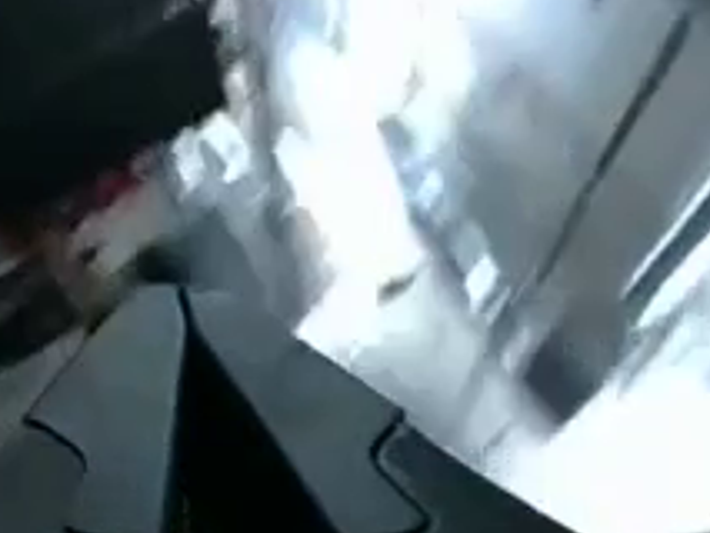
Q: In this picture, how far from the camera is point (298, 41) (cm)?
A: 442.9 cm, roughly.
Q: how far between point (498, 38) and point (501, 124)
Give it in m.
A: Looks like 0.376 m.
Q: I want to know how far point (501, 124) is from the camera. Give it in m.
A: Point (501, 124) sits about 4.317 m away.
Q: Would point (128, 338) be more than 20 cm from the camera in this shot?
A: no
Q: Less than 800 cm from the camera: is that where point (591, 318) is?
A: yes
